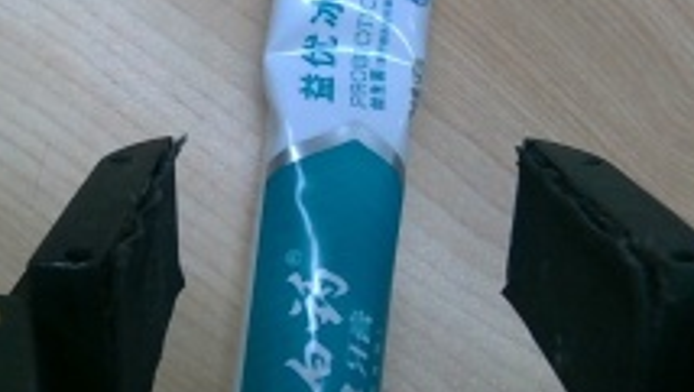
Operator: I'd like the distance from the camera to the toothpaste tube seen at (325, 228).
Robot: The depth is 154 mm.
Operator: Are the camera and the spot at pixel (1, 270) separated by more than 300 mm? True or false?
Robot: False.
Operator: Estimate the real-world distance between the spot at pixel (309, 59) and the spot at pixel (689, 17).
Robot: Close to 115 mm.
Operator: Pick the nearer of the spot at pixel (374, 390) and the spot at pixel (689, 17).
Robot: The spot at pixel (374, 390) is nearer.
